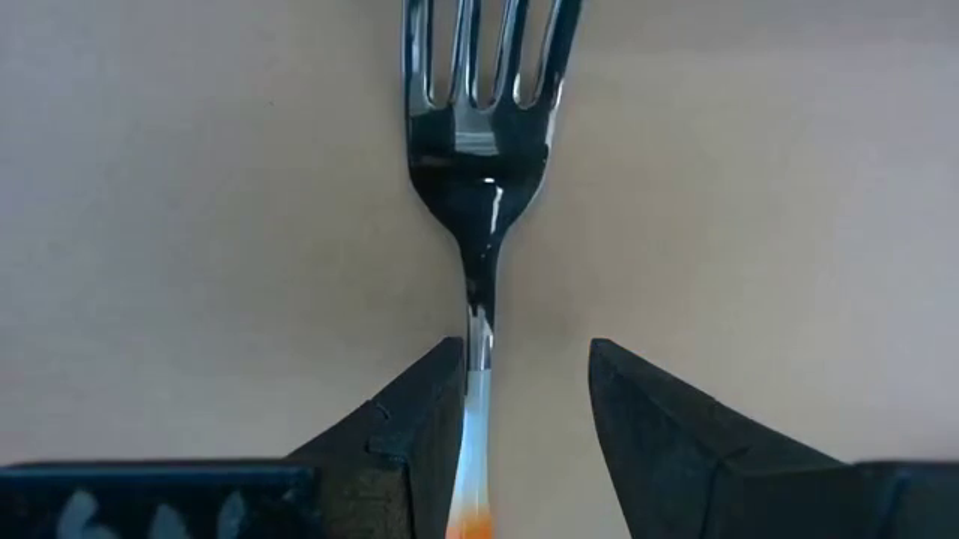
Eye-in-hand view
Q: the move, not forward, that aims the claw at the fork @ (483,165)?
A: 10mm left, 42mm up.
Q: How far in front of the end effector tip, along its axis, is the fork @ (483,165)?
A: Roughly 8mm.
